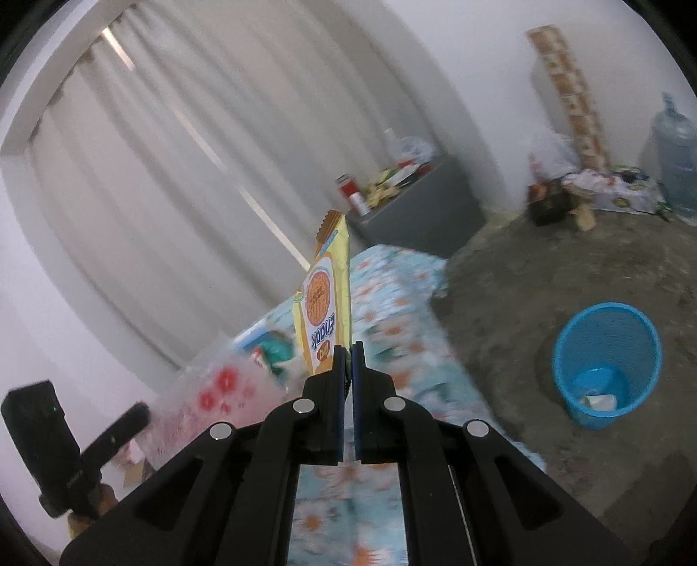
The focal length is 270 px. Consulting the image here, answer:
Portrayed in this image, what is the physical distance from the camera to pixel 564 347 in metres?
0.42

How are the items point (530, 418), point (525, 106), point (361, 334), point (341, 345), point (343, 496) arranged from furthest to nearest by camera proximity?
point (525, 106), point (530, 418), point (361, 334), point (343, 496), point (341, 345)

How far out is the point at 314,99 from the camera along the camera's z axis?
112.5 centimetres

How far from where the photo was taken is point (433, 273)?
0.68 meters

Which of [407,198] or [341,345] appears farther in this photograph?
[407,198]

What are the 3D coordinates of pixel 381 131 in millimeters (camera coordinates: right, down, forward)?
(194, -855, 1266)

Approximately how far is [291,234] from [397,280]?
920 mm

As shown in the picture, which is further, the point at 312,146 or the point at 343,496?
the point at 312,146

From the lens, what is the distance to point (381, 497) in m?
0.20

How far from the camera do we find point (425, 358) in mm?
310

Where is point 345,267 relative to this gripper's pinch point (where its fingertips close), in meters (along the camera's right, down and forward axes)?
(-0.001, -0.048, 0.013)

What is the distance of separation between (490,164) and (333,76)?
0.92 meters

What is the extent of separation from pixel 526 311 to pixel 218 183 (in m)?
1.40

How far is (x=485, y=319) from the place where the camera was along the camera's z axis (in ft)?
2.84

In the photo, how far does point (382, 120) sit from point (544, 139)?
0.88 m

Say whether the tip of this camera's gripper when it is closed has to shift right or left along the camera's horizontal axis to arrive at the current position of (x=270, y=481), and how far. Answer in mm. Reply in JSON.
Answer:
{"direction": "left", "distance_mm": 19}

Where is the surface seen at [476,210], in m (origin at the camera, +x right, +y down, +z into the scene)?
(0.665, -0.401, 1.207)

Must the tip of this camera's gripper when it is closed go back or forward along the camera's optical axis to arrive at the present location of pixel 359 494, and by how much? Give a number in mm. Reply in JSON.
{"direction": "forward", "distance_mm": 80}

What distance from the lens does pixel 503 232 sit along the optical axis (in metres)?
1.12

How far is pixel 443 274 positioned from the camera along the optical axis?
2.292 feet

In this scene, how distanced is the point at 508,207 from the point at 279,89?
131.8 centimetres

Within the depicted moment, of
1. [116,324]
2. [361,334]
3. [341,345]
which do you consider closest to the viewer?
[341,345]

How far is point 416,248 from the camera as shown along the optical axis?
46.75 inches

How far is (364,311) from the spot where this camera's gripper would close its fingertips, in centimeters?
33.2

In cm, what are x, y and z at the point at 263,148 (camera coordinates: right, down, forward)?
(-39.1, -67.1, 110.7)

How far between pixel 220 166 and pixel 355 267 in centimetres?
94.1

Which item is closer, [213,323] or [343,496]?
[343,496]
